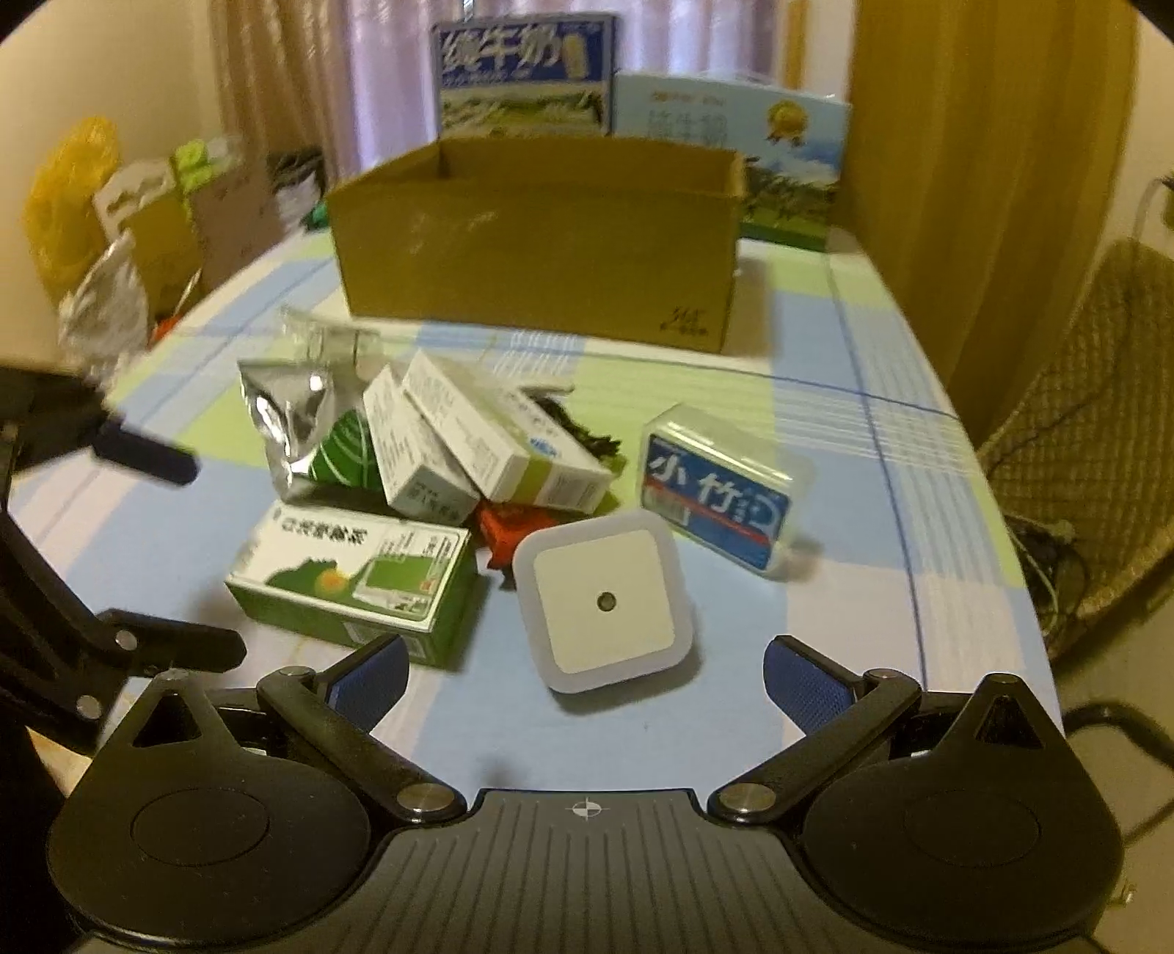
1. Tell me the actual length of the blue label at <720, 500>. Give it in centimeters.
I'd guess 7.3cm.
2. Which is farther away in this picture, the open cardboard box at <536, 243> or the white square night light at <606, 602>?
The open cardboard box, by depth.
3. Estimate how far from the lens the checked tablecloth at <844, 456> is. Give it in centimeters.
About 32.9cm.
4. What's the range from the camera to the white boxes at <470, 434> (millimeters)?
I'd estimate 255mm.
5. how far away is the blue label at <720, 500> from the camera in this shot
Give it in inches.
Maybe 9.9in.
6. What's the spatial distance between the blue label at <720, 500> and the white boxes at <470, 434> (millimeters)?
Roughly 121mm in a straight line.
